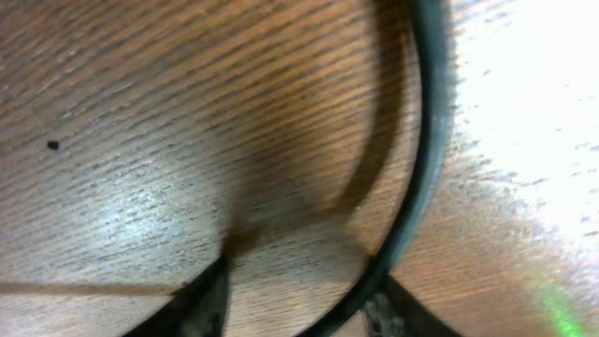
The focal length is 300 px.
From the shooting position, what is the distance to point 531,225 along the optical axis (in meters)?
0.084

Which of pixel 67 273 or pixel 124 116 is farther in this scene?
pixel 67 273

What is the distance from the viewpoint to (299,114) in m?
0.065

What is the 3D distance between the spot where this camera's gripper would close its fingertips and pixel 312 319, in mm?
32

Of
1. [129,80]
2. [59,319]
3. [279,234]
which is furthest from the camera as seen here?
[59,319]

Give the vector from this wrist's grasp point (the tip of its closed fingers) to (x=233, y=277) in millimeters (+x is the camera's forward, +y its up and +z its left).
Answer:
(6, -2, 21)

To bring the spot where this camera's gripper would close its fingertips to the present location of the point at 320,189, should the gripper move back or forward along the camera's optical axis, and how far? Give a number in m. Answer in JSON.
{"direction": "back", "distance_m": 0.017}

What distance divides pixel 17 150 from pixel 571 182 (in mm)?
136

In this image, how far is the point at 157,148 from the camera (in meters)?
0.071

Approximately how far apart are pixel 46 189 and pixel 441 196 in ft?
0.338

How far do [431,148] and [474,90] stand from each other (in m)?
0.015

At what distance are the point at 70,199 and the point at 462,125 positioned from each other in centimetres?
10.0

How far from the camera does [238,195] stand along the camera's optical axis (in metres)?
0.079

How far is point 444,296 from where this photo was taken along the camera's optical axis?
106mm

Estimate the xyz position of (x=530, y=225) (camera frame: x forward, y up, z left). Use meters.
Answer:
(0.084, -0.016, -0.065)

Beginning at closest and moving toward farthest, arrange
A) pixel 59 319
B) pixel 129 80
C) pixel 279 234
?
pixel 129 80 → pixel 279 234 → pixel 59 319

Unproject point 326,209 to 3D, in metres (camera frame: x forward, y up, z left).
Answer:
(0.081, -0.011, -0.008)

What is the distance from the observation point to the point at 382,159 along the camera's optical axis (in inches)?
2.83

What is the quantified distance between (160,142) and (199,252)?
3.9cm

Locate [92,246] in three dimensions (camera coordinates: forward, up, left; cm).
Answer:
(9.2, -2.4, 6.3)

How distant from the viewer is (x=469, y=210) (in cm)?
8.1

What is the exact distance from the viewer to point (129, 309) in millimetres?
114

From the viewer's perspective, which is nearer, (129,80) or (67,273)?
(129,80)

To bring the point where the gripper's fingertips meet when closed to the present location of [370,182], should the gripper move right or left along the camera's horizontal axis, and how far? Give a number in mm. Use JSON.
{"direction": "right", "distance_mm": 18}

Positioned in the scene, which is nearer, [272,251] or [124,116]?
[124,116]

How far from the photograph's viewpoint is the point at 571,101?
6.3 cm

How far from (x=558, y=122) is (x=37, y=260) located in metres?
0.149
